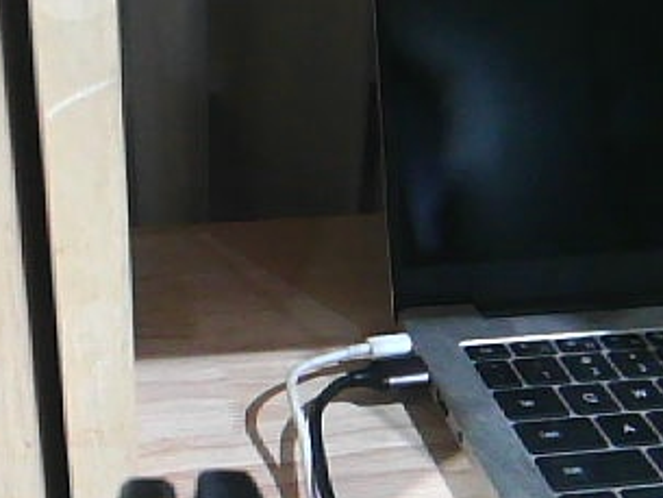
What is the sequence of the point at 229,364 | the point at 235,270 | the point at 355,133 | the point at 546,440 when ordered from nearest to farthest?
1. the point at 546,440
2. the point at 229,364
3. the point at 235,270
4. the point at 355,133

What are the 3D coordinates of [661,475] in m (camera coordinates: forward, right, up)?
(0.369, 0.107, -0.074)

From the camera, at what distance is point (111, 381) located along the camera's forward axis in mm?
246

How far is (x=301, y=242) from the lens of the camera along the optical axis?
546 millimetres

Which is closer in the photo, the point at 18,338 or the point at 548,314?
the point at 18,338

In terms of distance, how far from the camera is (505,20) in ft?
1.49

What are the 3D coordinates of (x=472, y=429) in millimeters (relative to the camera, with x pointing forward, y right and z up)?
(383, 49, -63)

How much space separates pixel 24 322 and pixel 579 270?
0.29 m

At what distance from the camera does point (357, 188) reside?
2.162 ft

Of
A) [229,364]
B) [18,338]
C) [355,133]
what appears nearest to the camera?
[18,338]

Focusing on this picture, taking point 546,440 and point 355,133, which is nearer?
point 546,440

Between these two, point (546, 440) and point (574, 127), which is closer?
point (546, 440)

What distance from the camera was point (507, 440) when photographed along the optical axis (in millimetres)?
379

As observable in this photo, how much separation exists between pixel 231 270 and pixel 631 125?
0.609ft

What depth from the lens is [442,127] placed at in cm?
45.4

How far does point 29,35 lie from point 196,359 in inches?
9.47

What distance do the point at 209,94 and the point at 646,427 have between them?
0.32 m

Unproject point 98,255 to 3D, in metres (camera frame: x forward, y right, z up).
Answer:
(0.232, -0.051, -0.001)

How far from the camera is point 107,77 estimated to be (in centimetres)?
21.5

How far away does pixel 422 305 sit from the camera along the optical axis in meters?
0.46

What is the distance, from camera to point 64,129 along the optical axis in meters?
0.22

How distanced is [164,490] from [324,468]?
0.25 meters
